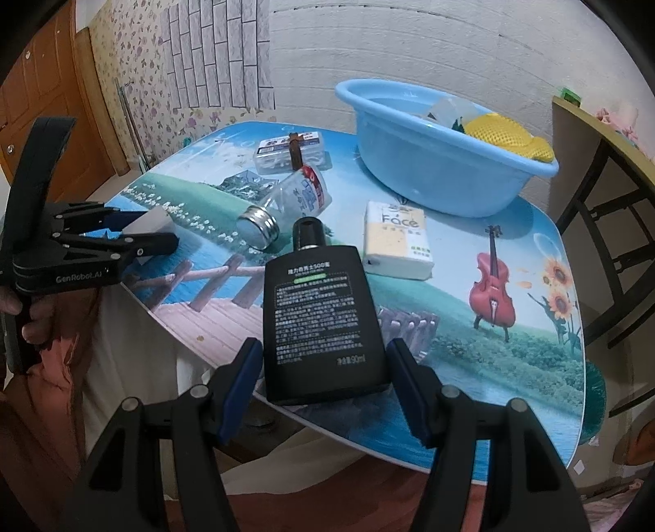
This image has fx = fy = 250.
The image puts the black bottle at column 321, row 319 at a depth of 124mm.
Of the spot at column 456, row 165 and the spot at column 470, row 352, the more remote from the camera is the spot at column 456, row 165.
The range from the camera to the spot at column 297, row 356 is 114mm.
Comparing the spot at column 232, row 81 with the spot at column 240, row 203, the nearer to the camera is the spot at column 240, row 203.
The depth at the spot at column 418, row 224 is 179mm.
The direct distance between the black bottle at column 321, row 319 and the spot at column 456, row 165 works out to 154mm.
